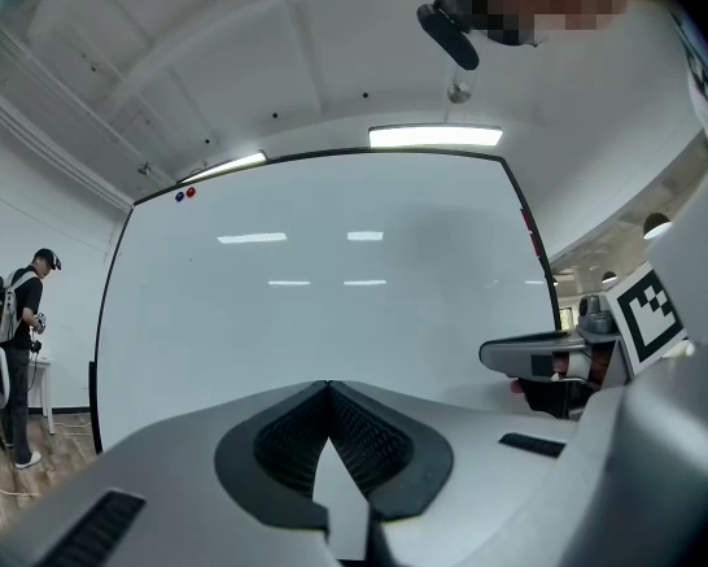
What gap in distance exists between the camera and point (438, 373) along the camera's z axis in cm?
28.5

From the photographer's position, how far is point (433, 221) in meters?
0.353

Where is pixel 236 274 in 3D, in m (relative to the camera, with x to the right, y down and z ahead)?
(-0.223, -0.018, 0.334)

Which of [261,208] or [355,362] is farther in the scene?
[261,208]

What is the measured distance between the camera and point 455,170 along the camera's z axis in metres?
0.389

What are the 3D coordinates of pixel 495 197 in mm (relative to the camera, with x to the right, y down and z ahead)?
(316, -187, 368)

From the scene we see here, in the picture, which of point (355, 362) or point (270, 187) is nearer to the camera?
point (355, 362)

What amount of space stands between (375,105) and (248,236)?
7.552 ft

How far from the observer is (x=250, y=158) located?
1427 mm

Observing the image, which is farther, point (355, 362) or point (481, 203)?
point (481, 203)

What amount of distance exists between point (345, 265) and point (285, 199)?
19.8cm

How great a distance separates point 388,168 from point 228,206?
36.9cm

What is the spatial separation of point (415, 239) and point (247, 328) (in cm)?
33.9

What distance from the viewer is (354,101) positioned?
5.467ft

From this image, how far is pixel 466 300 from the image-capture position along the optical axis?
31.3 cm

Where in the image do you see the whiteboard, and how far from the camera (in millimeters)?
[336, 301], 317 millimeters

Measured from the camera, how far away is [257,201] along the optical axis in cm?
37.8

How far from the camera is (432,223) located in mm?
352
